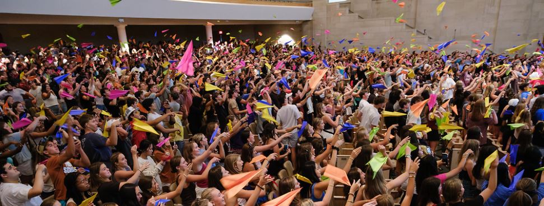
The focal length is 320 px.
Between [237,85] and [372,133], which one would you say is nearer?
[372,133]

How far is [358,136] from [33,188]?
12.6 ft

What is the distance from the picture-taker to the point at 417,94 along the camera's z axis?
7.00m

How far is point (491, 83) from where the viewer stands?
25.5 ft

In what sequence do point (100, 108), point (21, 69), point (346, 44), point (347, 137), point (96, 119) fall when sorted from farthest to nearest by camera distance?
point (346, 44) → point (21, 69) → point (100, 108) → point (347, 137) → point (96, 119)

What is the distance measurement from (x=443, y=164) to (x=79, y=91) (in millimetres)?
7397

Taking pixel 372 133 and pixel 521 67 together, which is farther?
pixel 521 67

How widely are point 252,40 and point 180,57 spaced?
13.5 metres

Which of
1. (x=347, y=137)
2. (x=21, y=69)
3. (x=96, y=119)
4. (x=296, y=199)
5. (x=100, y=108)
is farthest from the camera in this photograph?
(x=21, y=69)

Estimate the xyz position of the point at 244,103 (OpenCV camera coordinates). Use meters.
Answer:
(-0.60, 0.01, 6.93)

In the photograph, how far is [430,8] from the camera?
19062 millimetres

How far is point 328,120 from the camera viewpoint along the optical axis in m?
5.38

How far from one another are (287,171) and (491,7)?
1914 cm

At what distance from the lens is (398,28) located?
1911 centimetres

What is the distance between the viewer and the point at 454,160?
5.18 meters

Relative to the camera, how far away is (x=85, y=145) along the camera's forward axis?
4074mm

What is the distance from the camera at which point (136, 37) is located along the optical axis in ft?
66.6

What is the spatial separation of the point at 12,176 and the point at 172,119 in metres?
2.41

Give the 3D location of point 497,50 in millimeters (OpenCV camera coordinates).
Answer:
(12686, -2959, 17906)

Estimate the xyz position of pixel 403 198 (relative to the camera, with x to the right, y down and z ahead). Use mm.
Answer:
(1456, 1059, 3523)

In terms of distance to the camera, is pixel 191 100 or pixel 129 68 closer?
pixel 191 100

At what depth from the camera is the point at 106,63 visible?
9523 millimetres

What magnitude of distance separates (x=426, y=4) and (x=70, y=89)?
19.1 meters
